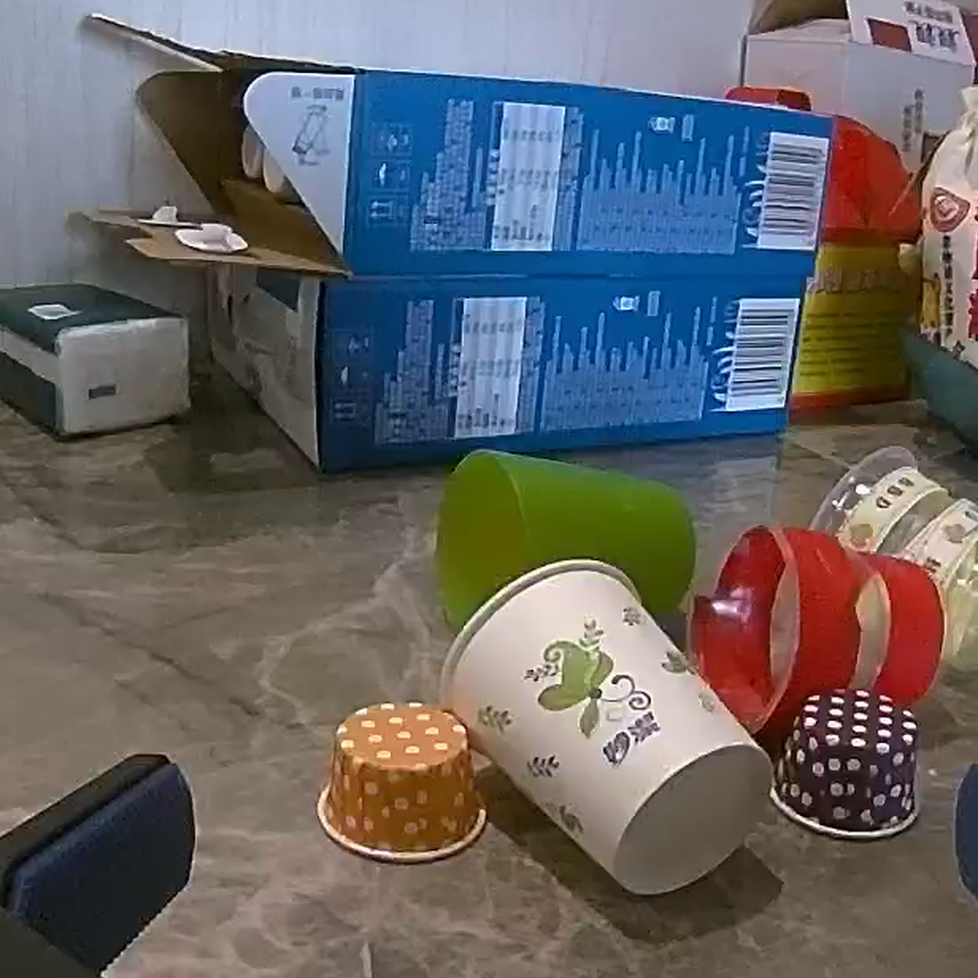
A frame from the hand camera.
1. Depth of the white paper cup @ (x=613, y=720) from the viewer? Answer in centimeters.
I'd estimate 30.4 cm.
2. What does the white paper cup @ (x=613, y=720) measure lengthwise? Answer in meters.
I'd put the white paper cup @ (x=613, y=720) at 0.099 m.
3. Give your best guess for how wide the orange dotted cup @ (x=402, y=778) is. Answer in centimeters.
That'd be about 4.2 cm.
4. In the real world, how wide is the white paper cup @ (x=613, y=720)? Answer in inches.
About 2.2 in across.
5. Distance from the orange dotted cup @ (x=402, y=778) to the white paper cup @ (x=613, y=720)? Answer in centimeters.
Just about 6.1 cm.
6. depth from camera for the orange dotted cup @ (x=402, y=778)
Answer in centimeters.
Estimated at 31.5 cm.
